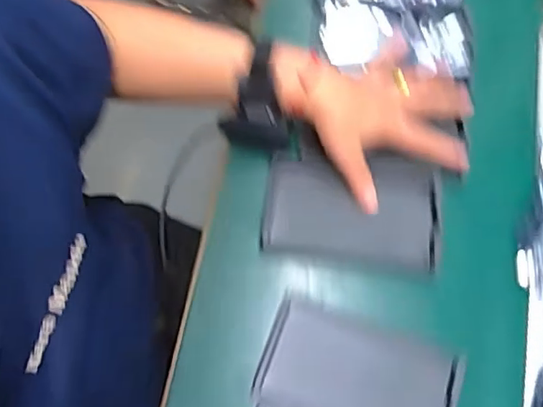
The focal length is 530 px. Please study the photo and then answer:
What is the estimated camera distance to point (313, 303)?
474 mm

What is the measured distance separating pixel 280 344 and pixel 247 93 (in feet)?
0.73

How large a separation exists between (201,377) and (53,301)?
212 mm

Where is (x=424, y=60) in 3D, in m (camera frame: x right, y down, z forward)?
(0.156, -0.146, 0.550)

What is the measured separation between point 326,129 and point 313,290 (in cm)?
14.3

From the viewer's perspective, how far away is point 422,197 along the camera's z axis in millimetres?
507

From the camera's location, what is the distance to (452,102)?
517 mm

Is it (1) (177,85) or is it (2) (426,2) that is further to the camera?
(2) (426,2)

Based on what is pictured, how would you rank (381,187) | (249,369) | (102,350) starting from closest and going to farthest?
(102,350), (249,369), (381,187)

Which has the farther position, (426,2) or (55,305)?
(426,2)

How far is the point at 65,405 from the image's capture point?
297mm

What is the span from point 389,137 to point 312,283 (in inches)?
5.95

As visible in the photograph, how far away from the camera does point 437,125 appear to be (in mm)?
503

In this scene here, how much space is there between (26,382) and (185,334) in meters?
0.21

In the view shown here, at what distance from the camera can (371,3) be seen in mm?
569

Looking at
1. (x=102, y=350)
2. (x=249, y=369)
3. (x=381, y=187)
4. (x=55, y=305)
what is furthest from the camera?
(x=381, y=187)

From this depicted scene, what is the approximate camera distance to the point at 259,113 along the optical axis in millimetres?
479

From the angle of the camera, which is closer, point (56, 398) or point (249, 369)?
point (56, 398)

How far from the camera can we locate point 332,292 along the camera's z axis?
0.48 metres

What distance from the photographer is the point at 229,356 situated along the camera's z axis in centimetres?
46.3

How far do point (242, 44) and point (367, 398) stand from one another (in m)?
0.32

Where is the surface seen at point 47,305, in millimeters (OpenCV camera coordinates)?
(-120, 55, 278)

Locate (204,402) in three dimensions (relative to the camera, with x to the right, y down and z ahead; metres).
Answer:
(-0.057, 0.171, 0.452)
